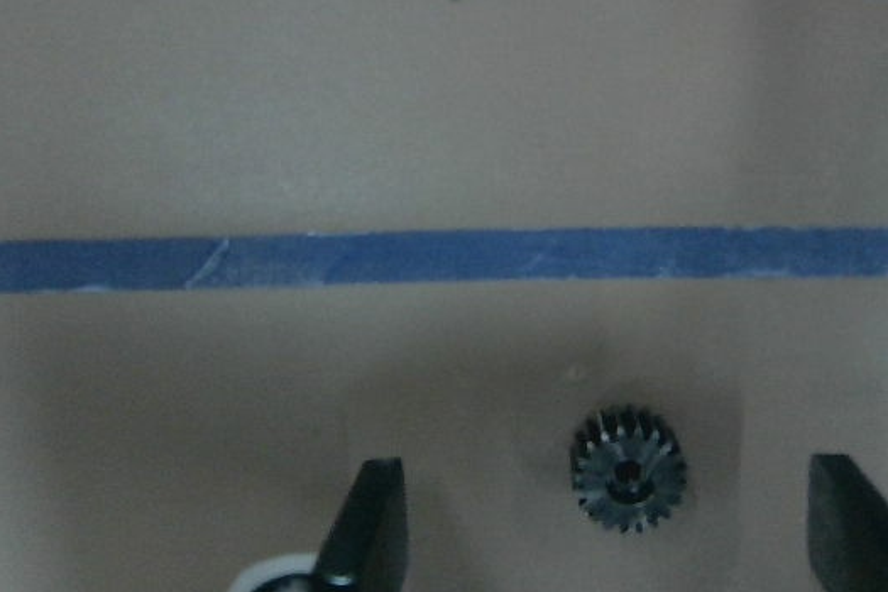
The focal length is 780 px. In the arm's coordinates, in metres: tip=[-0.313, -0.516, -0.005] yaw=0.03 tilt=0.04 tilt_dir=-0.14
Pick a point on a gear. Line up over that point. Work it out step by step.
Gear: at (630, 469)
Going straight down, the gripper lands at: (603, 483)
Error right in the image ≈ 0.004 m
Error up in the image ≈ 0.006 m
Image right, in the arm's axes = (cos(yaw), sin(yaw)) = (cos(0.03), sin(0.03)) = (1.000, 0.030)
Image up, in the arm's axes = (-sin(yaw), cos(yaw)) = (-0.030, 1.000)
Move = error right * image right + error up * image up = 0.004 * (1.000, 0.030) + 0.006 * (-0.030, 1.000) = (0.004, 0.006) m
Goal = tip + move = (-0.313, -0.516) + (0.004, 0.006) = (-0.309, -0.510) m
Distance to move = sqrt(0.004^2 + 0.006^2) = 0.007 m
Lined up before moving (within 0.02 m)? 0.007 < 0.02, so yes
